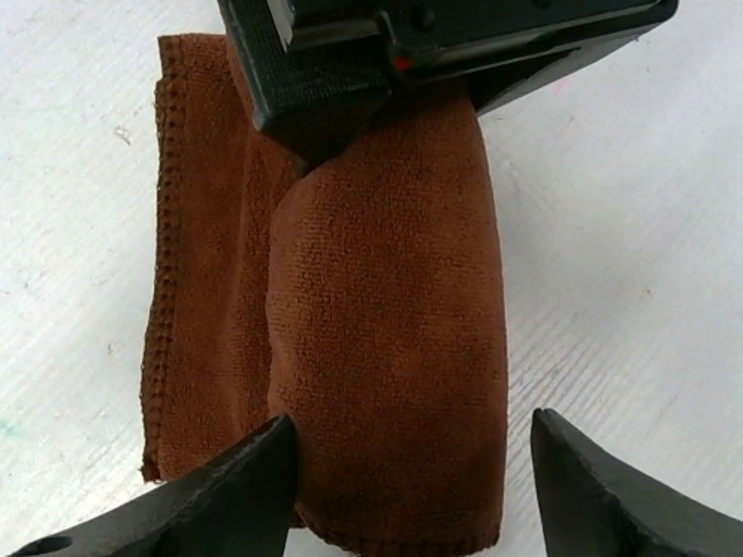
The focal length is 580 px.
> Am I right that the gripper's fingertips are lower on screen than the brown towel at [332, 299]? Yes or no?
Yes
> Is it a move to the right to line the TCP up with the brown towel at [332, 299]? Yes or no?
No
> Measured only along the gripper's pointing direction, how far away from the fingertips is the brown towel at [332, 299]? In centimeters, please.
1.2 centimeters
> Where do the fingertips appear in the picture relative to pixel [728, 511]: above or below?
Above
